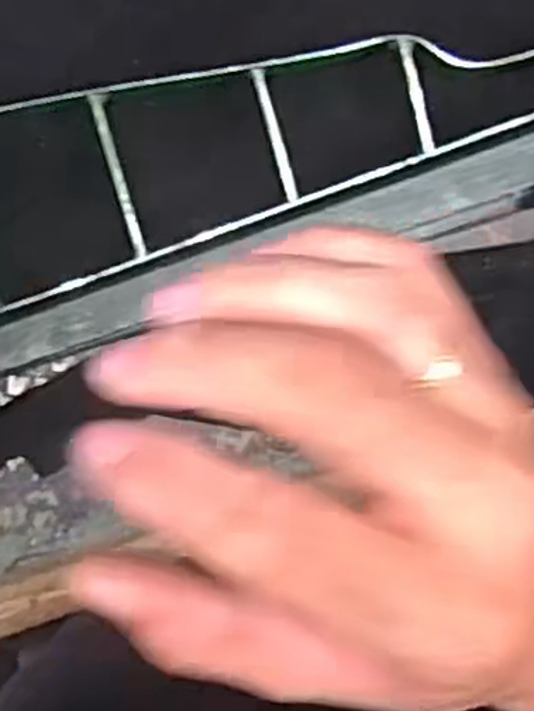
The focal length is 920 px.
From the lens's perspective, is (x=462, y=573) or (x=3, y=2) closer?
(x=462, y=573)

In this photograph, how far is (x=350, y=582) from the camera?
0.181m

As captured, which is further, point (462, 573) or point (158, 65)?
point (158, 65)

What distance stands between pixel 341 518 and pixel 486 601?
3.5 cm

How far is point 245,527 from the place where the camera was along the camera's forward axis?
0.182 metres

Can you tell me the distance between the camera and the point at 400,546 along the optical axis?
18.4 centimetres

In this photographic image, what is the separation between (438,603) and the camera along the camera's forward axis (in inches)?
7.35

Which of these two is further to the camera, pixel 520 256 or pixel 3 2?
pixel 520 256

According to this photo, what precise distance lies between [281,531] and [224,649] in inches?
1.87

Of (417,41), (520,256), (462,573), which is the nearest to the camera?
(462,573)

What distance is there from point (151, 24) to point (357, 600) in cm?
38.5

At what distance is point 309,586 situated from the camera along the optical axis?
0.180 meters

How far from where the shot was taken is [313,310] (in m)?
0.185

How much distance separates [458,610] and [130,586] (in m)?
0.068

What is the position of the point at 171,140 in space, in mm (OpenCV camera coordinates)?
(-51, -115, 480)

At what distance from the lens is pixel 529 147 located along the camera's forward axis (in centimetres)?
49.2

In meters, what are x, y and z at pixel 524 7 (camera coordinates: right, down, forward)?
(0.142, -0.192, 0.500)

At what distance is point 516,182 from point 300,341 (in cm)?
35.1

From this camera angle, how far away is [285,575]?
0.590 ft

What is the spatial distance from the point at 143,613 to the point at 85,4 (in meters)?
0.371

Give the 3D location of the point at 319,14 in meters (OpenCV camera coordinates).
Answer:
(0.029, -0.187, 0.491)

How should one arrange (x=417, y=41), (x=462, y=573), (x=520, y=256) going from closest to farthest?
1. (x=462, y=573)
2. (x=417, y=41)
3. (x=520, y=256)

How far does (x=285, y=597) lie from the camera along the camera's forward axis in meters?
0.180
